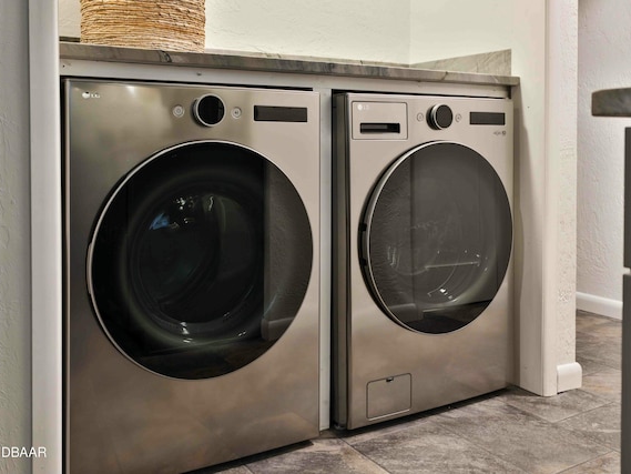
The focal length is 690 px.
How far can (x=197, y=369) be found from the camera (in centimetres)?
158

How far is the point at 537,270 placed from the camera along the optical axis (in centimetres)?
211

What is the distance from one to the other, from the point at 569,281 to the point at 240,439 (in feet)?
3.79

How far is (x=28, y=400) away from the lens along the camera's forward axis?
1.24 meters

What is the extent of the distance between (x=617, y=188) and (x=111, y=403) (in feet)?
8.06

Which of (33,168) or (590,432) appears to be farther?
(590,432)

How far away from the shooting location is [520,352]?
7.18ft

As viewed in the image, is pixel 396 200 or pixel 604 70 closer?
pixel 396 200

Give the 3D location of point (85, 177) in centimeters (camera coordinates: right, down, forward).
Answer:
(-48, -12, 143)

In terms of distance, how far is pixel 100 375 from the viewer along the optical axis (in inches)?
58.2

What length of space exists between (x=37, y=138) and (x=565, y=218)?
1574 mm

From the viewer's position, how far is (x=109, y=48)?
1460 millimetres

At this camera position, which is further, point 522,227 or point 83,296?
point 522,227

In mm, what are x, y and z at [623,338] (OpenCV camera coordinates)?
(268, 88, 603)

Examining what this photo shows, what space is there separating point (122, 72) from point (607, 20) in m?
2.44

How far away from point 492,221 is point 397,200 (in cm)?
37

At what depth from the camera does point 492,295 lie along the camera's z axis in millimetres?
2079

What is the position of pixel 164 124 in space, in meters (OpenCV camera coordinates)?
(-0.33, -0.24, 1.50)

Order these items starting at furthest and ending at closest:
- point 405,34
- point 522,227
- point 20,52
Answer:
point 405,34, point 522,227, point 20,52

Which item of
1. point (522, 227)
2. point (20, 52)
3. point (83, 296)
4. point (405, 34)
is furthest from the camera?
point (405, 34)

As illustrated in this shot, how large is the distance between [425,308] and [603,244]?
1625mm

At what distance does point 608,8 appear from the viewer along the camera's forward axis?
10.2 ft

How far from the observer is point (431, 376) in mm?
1977
